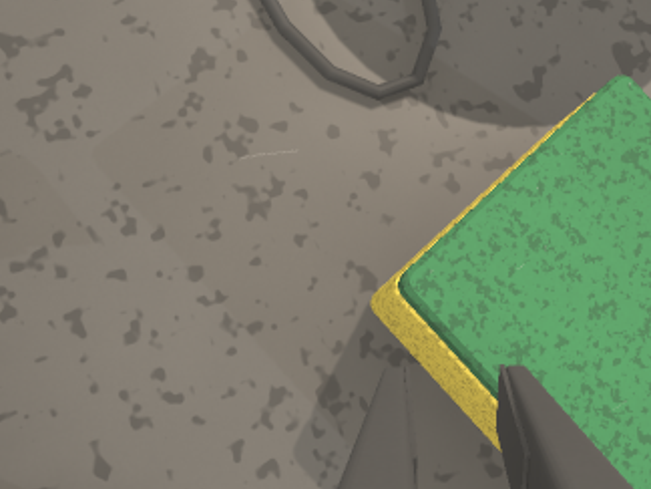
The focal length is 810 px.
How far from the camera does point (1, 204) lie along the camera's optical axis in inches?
6.40

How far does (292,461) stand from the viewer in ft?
0.525

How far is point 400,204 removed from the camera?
17.2 centimetres

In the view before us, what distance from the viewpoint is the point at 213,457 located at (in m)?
0.158

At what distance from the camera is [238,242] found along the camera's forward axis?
16.7 cm

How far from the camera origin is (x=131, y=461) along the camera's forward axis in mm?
157

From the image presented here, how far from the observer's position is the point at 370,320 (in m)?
0.167

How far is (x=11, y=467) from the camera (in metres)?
0.154

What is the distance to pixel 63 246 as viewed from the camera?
162 mm

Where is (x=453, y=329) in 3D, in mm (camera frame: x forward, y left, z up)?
(133, -21, -14)
